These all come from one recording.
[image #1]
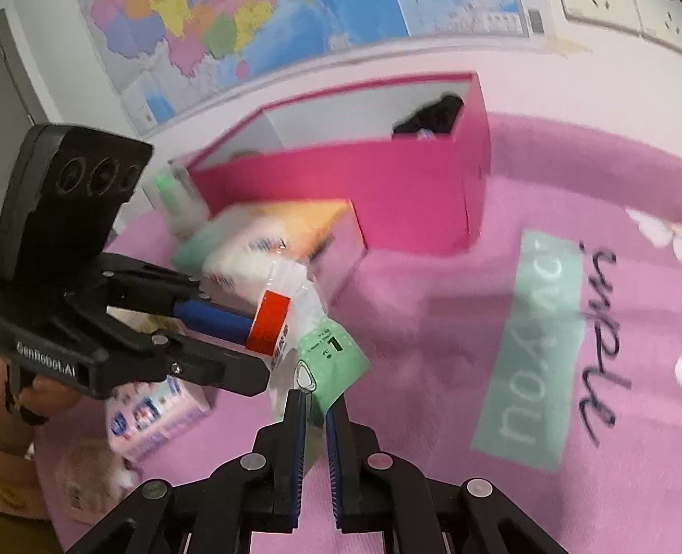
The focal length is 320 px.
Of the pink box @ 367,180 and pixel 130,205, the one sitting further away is pixel 130,205.
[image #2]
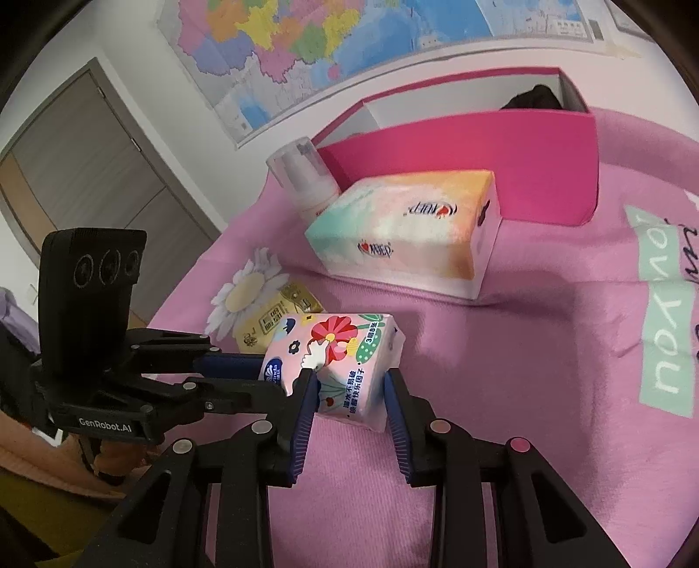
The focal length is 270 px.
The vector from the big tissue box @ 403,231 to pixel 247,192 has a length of 0.961m.
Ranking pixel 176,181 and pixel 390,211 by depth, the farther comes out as pixel 176,181.
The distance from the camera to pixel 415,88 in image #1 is 0.293m.
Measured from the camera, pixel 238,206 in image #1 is 0.268m away.
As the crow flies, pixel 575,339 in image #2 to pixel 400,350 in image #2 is 0.100m.
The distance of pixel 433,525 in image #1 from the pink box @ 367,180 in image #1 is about 0.197m.
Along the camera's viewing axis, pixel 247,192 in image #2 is 0.910m out.
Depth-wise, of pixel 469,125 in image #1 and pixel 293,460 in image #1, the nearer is pixel 293,460 in image #1.
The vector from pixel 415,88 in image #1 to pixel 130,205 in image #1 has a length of 1.225m.
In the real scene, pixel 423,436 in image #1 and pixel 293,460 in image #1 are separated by 0.088m, point to point.
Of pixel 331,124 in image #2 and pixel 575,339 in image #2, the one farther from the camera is pixel 331,124 in image #2.
